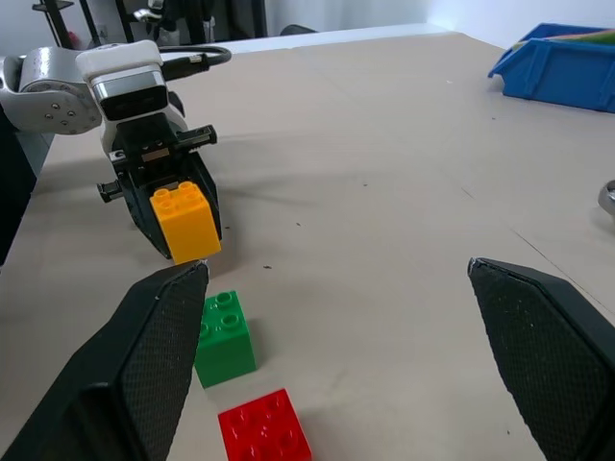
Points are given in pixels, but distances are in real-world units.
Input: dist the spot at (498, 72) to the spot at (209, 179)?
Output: Estimated: 462 mm.
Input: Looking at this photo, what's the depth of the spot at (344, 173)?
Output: 366 mm or so.
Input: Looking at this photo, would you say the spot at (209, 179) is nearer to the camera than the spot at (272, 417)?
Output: no
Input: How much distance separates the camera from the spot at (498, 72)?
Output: Close to 528 mm.
